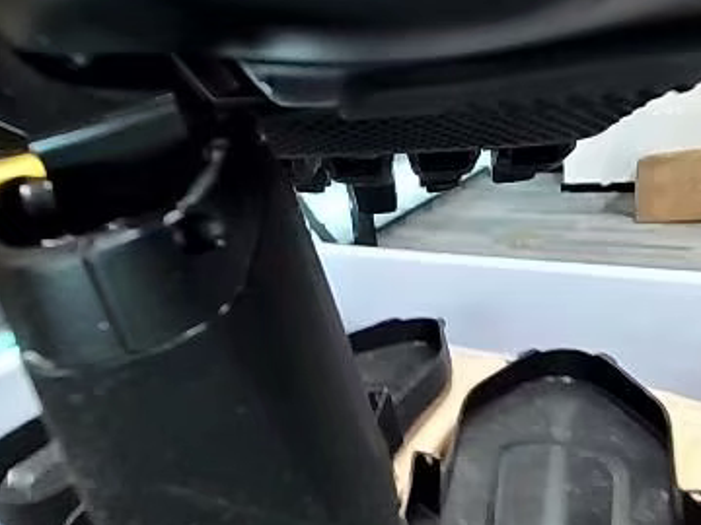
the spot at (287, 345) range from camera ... 6.7 centimeters
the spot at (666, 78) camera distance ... 6.3 centimeters
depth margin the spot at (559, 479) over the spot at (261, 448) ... 19.3 centimeters
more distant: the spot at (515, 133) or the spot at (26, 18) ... the spot at (515, 133)
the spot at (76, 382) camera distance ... 6.3 centimeters
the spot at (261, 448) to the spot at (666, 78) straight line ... 6.0 centimeters
